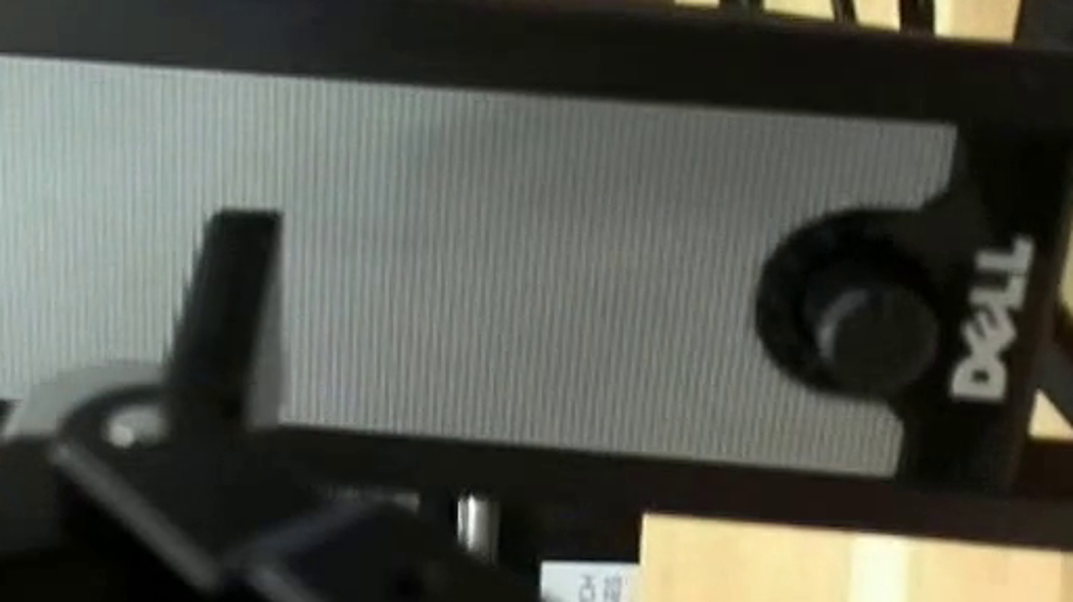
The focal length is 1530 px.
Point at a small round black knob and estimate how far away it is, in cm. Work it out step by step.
Position in the image: (875, 327)
Edge pixels: (799, 307), (936, 353)
Span in the image = sqrt((936 - 799)^2 + (353 - 307)^2) = 145 px
Real span ≈ 1.6 cm
Distance from the camera = focal length * real span / span in the image = 1530 * 1.6 / 145 = 16.9 cm
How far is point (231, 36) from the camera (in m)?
0.179
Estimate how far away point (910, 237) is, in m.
0.177
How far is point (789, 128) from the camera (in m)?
0.175
